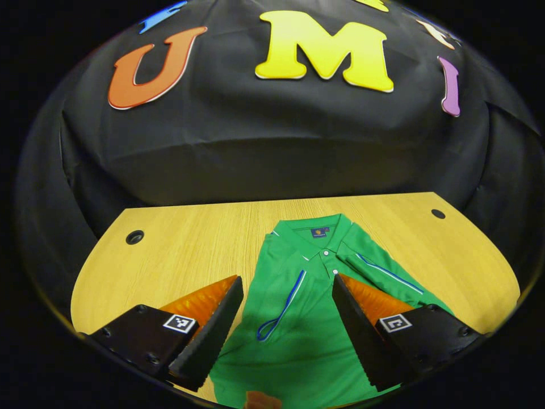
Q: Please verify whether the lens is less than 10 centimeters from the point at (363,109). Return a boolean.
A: False
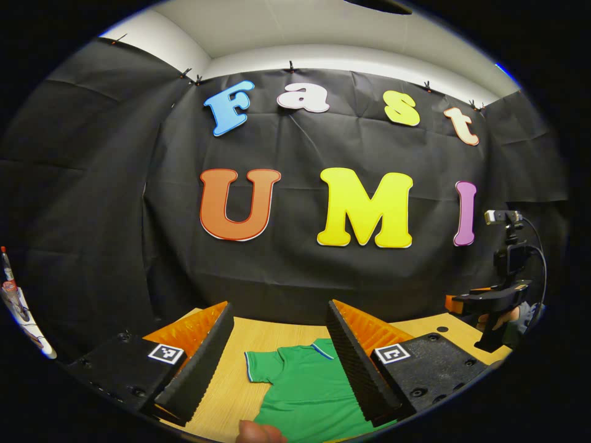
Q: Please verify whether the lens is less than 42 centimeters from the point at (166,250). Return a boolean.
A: False
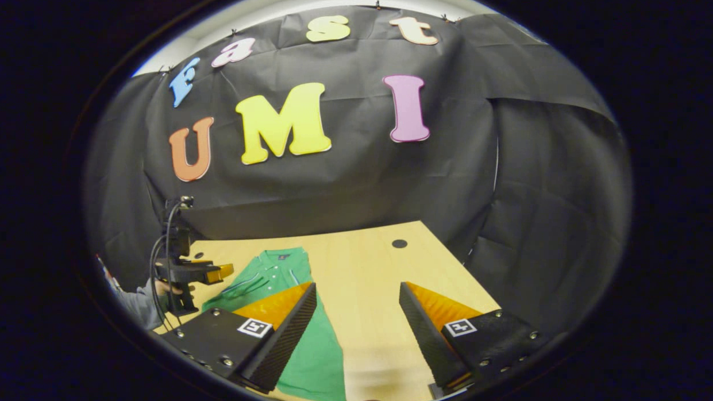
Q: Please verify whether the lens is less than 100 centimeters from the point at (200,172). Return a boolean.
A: True
